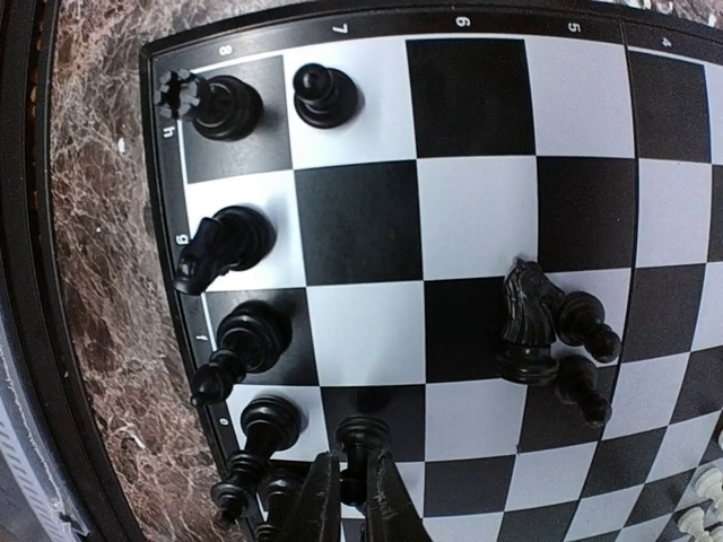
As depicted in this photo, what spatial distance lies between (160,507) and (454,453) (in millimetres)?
164

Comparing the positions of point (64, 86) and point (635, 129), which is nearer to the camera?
point (635, 129)

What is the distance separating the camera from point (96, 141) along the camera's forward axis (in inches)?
4.63

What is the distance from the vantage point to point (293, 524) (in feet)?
0.203

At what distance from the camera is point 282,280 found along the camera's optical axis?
105 millimetres

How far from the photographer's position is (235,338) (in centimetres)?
10.0

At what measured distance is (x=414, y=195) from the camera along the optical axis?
96mm

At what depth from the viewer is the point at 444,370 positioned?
0.107 m

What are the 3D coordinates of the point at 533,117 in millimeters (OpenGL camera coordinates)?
(47, 39, -86)

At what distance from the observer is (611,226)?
0.297ft

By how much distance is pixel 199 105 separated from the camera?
72 millimetres

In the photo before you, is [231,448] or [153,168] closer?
[153,168]

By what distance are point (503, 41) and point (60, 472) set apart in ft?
0.999

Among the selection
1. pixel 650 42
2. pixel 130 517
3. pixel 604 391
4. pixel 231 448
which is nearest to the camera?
pixel 650 42

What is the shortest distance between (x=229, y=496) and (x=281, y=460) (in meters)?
0.045

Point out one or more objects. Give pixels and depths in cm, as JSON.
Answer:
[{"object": "black pawn", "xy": [364, 438], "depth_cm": 9.8}, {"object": "black knight", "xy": [530, 317], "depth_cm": 9.1}]

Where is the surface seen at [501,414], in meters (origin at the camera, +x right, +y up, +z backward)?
(0.047, -0.045, -0.109)

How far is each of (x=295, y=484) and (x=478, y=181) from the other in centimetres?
11.2
